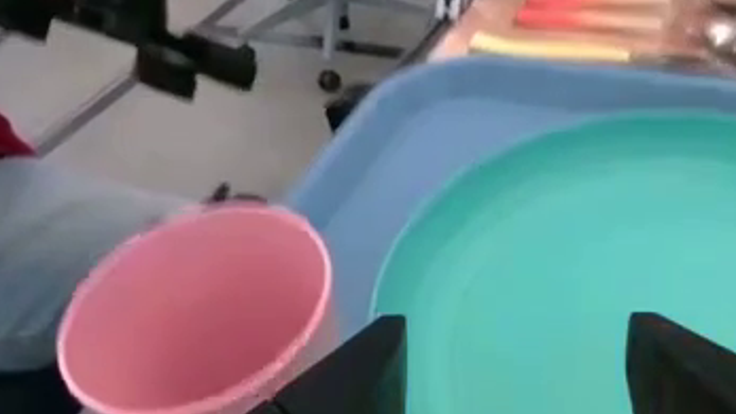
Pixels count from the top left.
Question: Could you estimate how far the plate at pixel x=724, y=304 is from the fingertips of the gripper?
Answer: 22.1 centimeters.

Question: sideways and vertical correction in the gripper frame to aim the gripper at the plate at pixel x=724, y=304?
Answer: Right by 11.0 centimeters; down by 8.3 centimeters.

